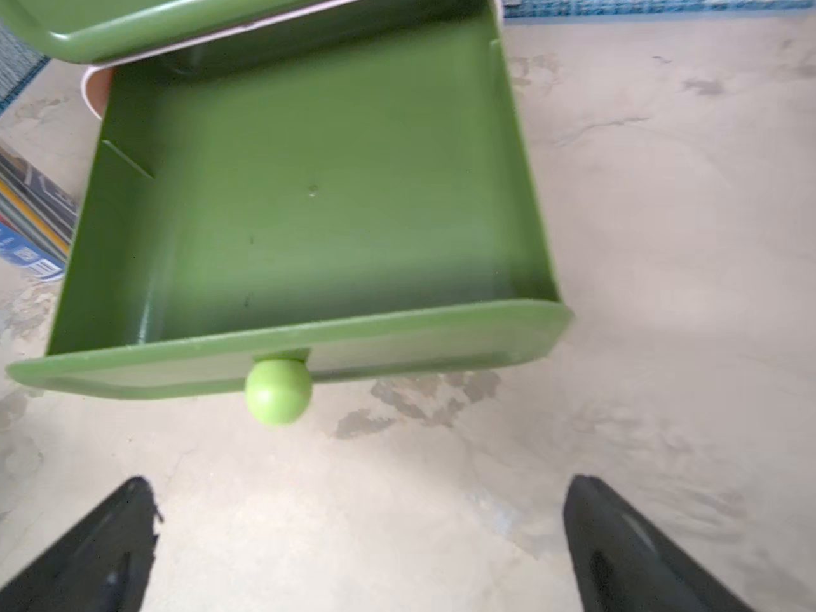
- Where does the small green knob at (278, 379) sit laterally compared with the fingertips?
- Left 31 millimeters
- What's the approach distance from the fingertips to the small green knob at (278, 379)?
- About 55 millimeters
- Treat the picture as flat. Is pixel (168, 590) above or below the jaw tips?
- Below
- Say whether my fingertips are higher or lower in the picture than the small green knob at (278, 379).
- Lower
